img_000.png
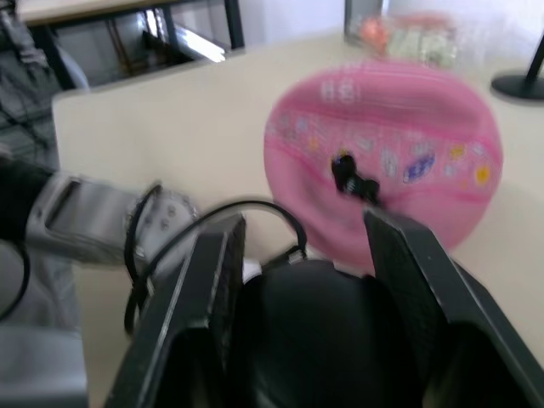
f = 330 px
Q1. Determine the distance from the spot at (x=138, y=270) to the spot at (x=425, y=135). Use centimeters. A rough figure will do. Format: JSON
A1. {"result_cm": 21}

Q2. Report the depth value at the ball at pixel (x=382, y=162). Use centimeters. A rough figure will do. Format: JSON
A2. {"result_cm": 24}

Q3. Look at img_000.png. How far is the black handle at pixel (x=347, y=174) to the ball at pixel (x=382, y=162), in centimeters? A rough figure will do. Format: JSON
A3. {"result_cm": 3}

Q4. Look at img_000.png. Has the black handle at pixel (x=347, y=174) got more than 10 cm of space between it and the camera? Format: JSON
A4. {"result": true}

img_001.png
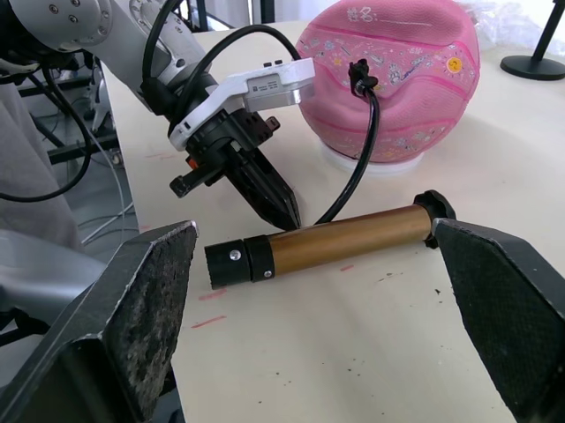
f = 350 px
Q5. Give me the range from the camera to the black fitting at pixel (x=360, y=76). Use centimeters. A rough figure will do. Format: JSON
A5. {"result_cm": 31}

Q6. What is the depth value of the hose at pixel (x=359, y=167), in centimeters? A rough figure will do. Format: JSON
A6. {"result_cm": 26}

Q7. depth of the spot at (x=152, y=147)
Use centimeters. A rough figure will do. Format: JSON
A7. {"result_cm": 39}

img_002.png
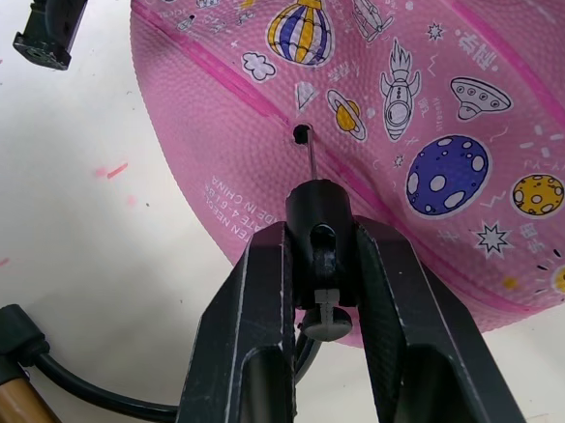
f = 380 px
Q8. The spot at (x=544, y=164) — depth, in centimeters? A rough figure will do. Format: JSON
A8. {"result_cm": 8}

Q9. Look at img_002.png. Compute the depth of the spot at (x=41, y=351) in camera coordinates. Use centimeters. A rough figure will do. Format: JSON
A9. {"result_cm": 19}

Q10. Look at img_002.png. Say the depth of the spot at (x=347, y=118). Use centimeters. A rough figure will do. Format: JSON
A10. {"result_cm": 12}

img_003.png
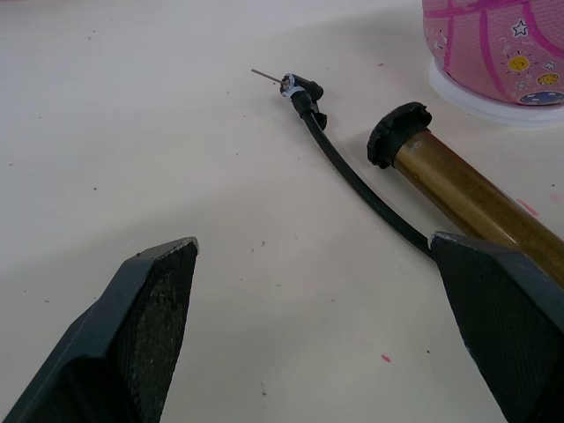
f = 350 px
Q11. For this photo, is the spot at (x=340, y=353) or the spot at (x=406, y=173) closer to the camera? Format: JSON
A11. {"result": "spot at (x=340, y=353)"}

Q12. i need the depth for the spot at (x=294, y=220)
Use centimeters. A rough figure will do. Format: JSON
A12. {"result_cm": 18}

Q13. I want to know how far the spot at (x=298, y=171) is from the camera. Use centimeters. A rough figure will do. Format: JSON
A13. {"result_cm": 21}

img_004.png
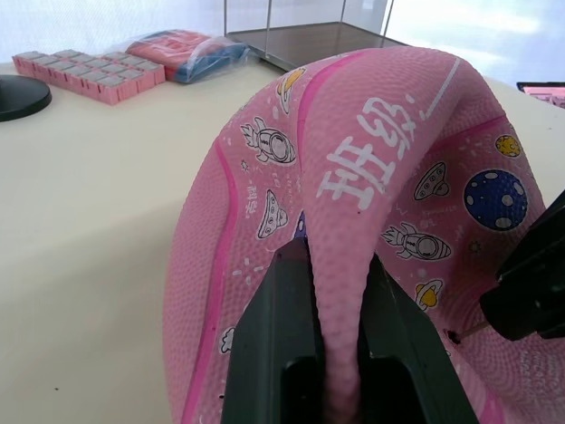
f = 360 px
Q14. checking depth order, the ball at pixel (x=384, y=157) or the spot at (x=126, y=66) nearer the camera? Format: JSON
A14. {"result": "ball at pixel (x=384, y=157)"}

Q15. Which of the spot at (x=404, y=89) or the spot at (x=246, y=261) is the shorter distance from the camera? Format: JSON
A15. {"result": "spot at (x=404, y=89)"}

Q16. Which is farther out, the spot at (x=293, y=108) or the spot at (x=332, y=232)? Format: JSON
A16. {"result": "spot at (x=293, y=108)"}

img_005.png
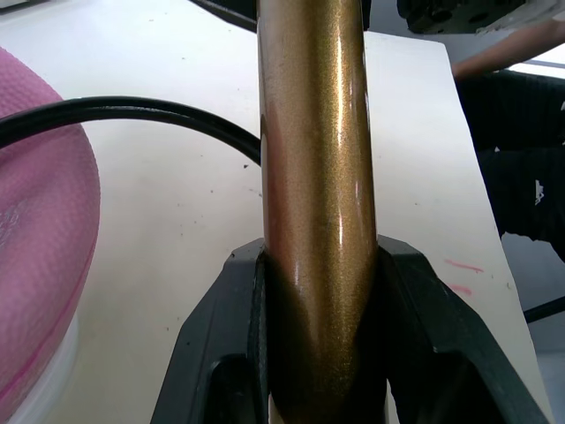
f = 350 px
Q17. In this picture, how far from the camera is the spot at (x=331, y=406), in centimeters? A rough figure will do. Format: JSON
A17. {"result_cm": 7}

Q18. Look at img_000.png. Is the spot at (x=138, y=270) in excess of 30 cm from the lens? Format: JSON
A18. {"result": false}

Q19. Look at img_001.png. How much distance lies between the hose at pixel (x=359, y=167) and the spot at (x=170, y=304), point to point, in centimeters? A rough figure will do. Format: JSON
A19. {"result_cm": 20}

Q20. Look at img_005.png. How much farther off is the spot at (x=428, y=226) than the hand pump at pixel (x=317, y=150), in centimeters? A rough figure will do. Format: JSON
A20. {"result_cm": 14}

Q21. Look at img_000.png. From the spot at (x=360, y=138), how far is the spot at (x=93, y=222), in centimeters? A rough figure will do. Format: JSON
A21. {"result_cm": 20}

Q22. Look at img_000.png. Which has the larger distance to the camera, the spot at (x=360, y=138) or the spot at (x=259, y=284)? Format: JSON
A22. {"result": "spot at (x=360, y=138)"}

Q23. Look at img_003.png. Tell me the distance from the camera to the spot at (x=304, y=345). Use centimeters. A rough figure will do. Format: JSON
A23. {"result_cm": 14}

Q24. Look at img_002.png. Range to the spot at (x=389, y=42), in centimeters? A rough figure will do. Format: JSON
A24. {"result_cm": 11}

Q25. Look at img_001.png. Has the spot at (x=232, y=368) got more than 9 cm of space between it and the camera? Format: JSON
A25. {"result": true}

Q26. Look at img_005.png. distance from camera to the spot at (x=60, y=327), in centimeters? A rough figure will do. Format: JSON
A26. {"result_cm": 9}

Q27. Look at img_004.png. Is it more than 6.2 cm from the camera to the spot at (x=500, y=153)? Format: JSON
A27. {"result": true}

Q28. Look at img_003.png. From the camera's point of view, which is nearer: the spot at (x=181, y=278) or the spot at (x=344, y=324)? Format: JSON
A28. {"result": "spot at (x=181, y=278)"}

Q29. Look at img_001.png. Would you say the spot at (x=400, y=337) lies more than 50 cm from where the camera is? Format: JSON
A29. {"result": false}

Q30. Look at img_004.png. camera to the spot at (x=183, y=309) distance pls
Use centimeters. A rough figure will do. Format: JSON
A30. {"result_cm": 11}

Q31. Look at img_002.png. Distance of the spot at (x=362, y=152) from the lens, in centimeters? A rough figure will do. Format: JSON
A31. {"result_cm": 12}

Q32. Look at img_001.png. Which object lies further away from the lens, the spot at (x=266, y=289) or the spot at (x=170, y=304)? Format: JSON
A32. {"result": "spot at (x=266, y=289)"}

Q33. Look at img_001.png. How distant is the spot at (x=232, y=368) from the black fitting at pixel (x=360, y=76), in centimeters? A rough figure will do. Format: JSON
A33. {"result_cm": 26}

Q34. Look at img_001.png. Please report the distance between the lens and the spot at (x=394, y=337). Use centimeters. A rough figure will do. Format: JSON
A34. {"result_cm": 21}

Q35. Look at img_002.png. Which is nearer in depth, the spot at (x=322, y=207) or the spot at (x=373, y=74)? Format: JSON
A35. {"result": "spot at (x=322, y=207)"}

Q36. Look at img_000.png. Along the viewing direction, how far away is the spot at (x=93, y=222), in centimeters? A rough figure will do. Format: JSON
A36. {"result_cm": 23}

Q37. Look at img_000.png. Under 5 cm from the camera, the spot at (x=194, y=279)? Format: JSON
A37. {"result": false}

